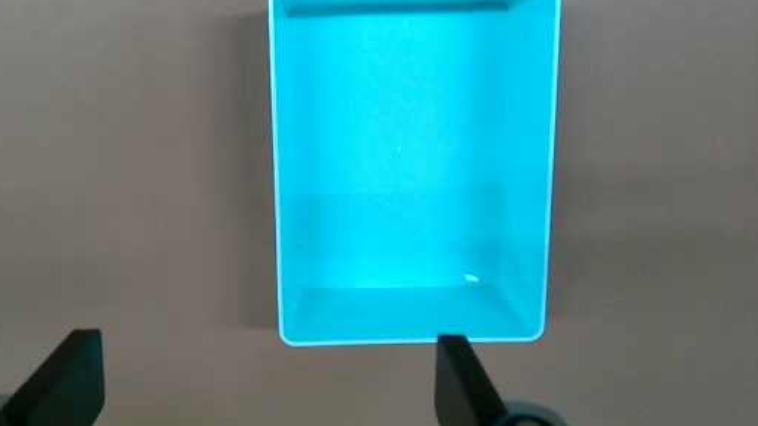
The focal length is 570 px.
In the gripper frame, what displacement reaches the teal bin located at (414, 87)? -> right 117 millimetres / up 62 millimetres / forward 412 millimetres
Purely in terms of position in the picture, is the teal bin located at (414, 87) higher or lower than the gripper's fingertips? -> higher
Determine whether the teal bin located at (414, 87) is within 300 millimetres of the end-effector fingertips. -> no
